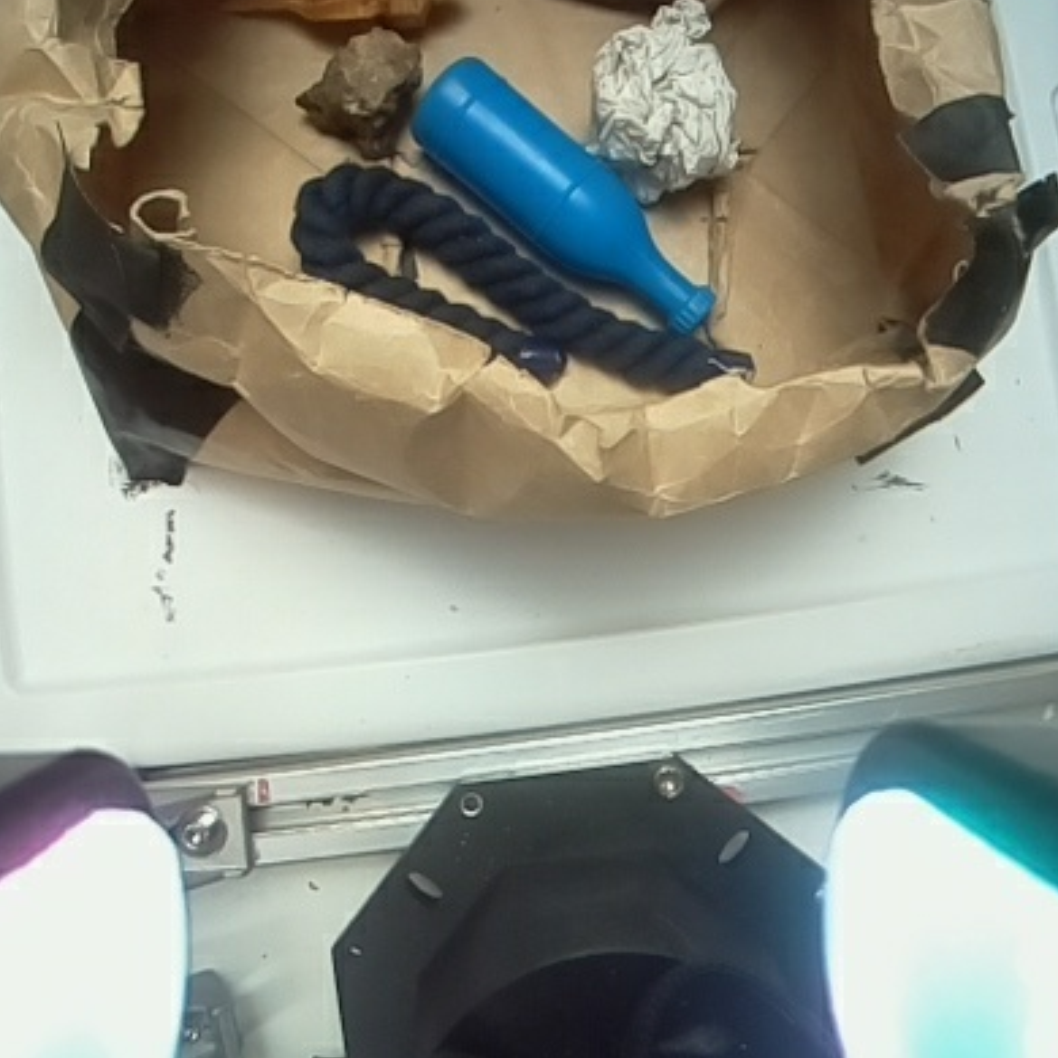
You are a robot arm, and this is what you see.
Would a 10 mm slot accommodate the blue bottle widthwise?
No.
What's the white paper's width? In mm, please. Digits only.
43
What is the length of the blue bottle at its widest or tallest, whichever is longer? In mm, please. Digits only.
114
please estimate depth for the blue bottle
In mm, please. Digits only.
277
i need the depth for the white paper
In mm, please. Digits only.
270
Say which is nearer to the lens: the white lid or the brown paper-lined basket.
brown paper-lined basket
